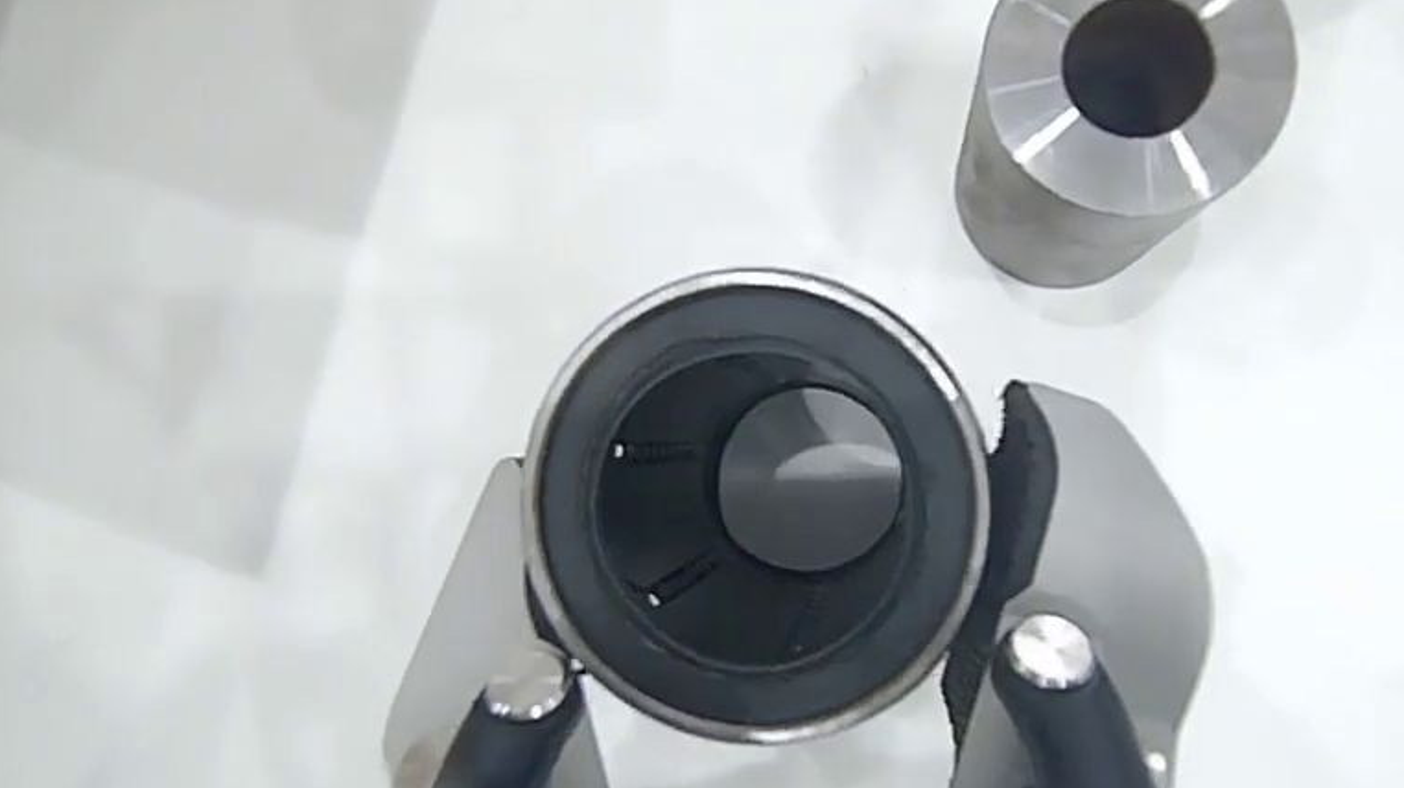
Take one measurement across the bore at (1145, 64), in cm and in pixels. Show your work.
Actual size ≈ 1.9 cm
Edge pixels: (1062, 64), (1215, 64)
Size in pixels = 1215 − 1062 = 153 px
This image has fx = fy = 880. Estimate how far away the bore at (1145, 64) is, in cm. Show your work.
Depth = focal length × actual size ÷ size in pixels = 880 × 1.9 ÷ 153 = 10.9 cm
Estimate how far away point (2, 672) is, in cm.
18.2
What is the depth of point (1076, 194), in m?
0.106
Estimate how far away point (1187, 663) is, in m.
0.091
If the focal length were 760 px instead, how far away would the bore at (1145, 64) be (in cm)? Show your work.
Depth = focal length × actual size ÷ size in pixels = 760 × 1.9 ÷ 153 = 9.4 cm
